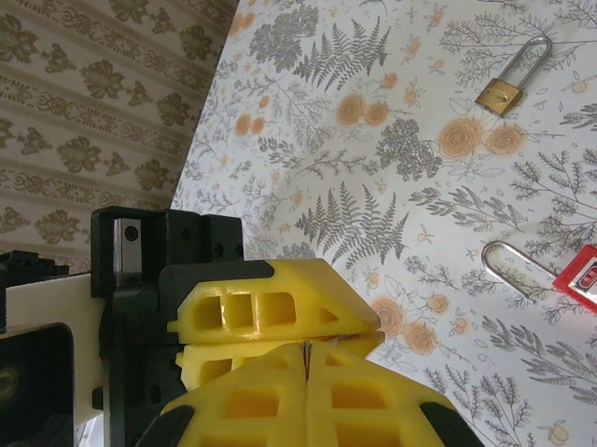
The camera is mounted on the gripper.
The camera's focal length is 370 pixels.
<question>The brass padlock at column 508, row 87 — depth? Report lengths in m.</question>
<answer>0.321</answer>
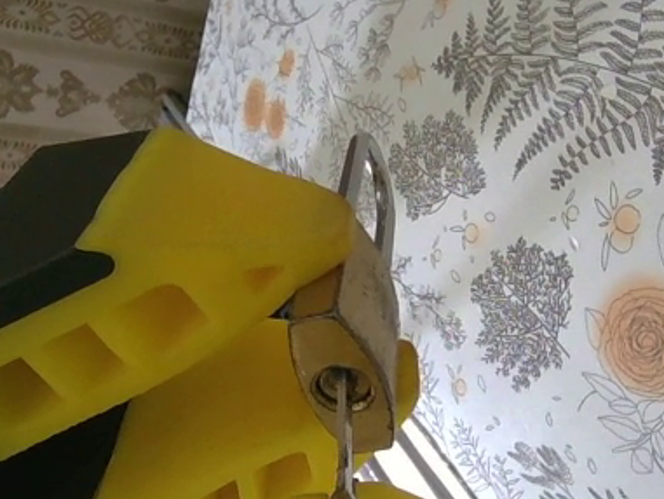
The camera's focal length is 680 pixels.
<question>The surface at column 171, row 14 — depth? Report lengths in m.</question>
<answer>0.683</answer>
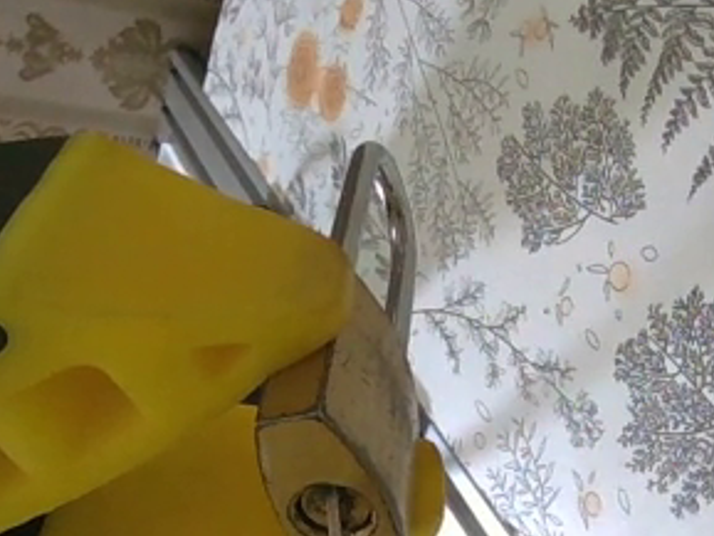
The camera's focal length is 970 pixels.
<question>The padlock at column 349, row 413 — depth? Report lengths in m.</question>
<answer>0.100</answer>
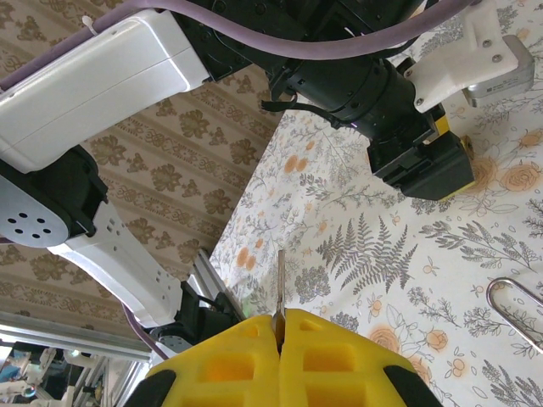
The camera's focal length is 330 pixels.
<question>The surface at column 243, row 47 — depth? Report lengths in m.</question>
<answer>0.209</answer>
